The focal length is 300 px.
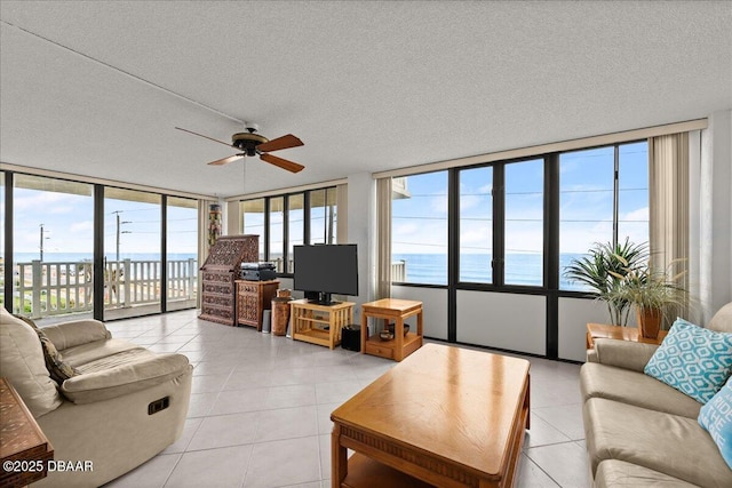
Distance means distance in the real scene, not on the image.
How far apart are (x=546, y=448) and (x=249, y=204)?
6112 mm

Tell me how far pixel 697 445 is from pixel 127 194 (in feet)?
24.0

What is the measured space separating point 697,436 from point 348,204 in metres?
4.10

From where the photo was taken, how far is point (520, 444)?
1744 millimetres

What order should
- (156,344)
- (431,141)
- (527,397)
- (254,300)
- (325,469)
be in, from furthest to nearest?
(254,300) > (156,344) > (431,141) > (527,397) > (325,469)

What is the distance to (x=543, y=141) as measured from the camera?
3.17 metres

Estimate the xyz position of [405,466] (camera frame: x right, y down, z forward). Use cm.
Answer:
(16, 91, 123)

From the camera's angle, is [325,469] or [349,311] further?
[349,311]

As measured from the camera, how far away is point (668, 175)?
9.11 ft

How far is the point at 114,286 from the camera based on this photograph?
17.9 ft

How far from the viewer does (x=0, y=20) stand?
1466 millimetres

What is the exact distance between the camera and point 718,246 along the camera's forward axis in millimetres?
2451

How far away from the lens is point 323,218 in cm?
524

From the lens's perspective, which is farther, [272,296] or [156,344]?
[272,296]

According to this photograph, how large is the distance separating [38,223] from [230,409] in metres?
4.68

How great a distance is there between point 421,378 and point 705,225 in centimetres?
285

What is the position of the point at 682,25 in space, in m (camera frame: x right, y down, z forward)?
(1.62, -1.12, 1.53)

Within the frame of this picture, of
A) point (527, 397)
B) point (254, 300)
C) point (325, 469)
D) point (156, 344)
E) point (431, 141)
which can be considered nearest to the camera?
point (325, 469)

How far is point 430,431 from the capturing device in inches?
50.9

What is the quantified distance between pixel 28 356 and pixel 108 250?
15.9 feet

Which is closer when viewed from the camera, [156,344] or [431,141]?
[431,141]

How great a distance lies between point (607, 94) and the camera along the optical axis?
7.21ft

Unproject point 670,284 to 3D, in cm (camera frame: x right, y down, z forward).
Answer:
(274, 36, 270)
